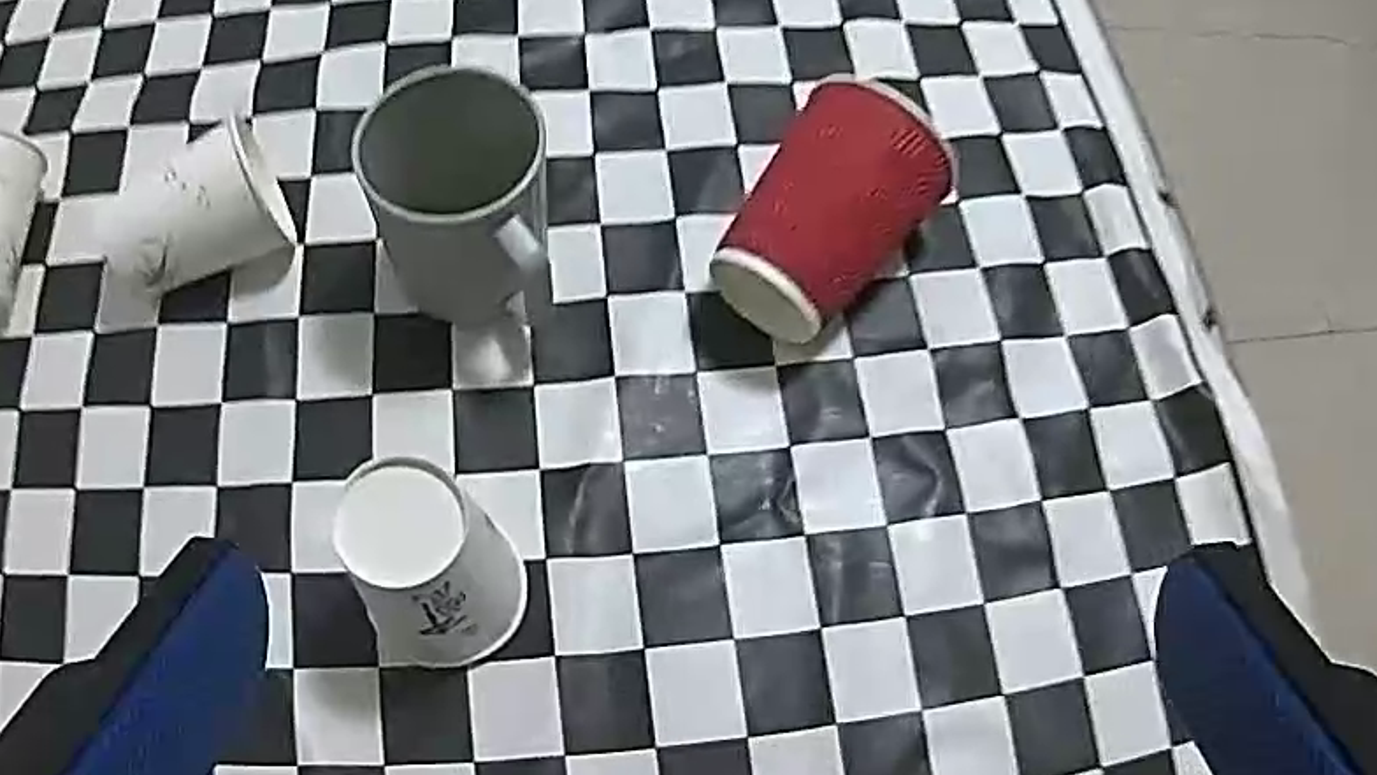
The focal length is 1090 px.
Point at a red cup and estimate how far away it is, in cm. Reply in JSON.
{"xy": [857, 169], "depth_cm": 50.7}
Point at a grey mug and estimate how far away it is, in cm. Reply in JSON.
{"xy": [448, 146], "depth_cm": 50.4}
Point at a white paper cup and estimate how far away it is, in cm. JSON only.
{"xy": [213, 210], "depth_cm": 48.7}
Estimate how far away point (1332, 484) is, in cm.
129.5
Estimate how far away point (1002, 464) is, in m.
0.511
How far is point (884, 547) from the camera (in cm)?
48.6
